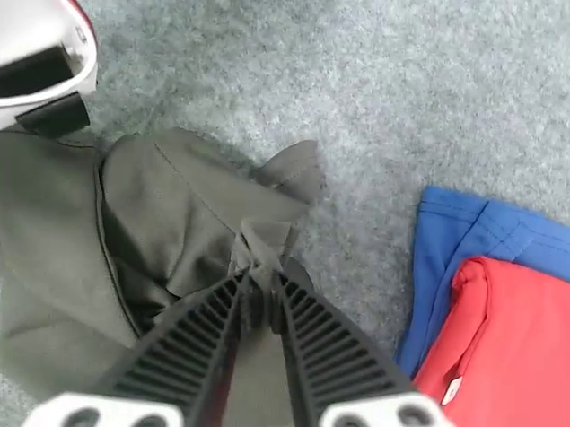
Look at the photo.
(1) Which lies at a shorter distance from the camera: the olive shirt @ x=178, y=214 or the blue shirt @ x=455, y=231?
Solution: the olive shirt
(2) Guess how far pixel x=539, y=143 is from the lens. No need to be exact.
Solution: 12 inches
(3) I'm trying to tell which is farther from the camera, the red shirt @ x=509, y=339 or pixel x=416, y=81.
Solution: pixel x=416, y=81
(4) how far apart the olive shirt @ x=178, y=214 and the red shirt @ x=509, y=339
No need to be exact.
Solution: 8 inches
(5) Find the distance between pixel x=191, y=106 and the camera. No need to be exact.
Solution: 10 inches
